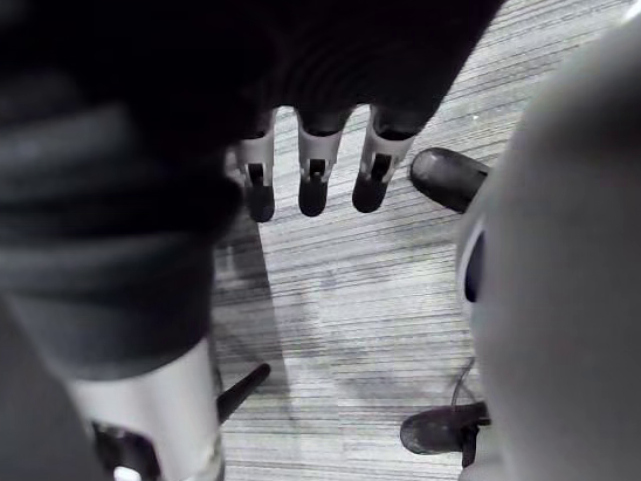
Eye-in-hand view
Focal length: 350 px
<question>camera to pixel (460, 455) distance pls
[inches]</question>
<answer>about 22.3 in</answer>
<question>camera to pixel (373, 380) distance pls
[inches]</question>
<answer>about 23.2 in</answer>
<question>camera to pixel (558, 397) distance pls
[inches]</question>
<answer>about 4.9 in</answer>
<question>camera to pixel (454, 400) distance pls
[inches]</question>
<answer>about 21.9 in</answer>
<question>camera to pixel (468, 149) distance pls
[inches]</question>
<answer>about 20.2 in</answer>
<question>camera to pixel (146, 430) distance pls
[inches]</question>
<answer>about 2.5 in</answer>
